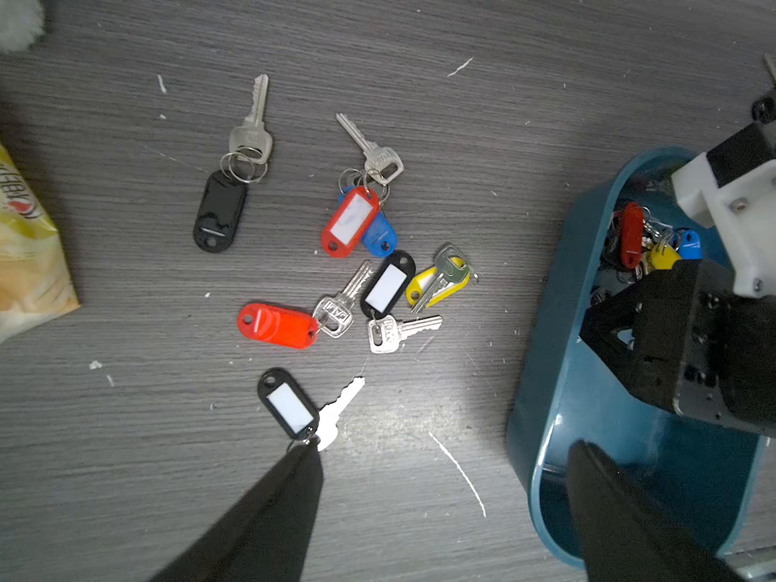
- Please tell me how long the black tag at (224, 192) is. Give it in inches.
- About 1.8in, I think.
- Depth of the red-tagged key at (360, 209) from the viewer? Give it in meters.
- Looks like 0.210m.
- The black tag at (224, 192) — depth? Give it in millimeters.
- Approximately 200mm.
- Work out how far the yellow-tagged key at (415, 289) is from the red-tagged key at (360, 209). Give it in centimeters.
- Approximately 6.3cm.
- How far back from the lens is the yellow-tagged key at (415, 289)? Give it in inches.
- That's 9.0in.
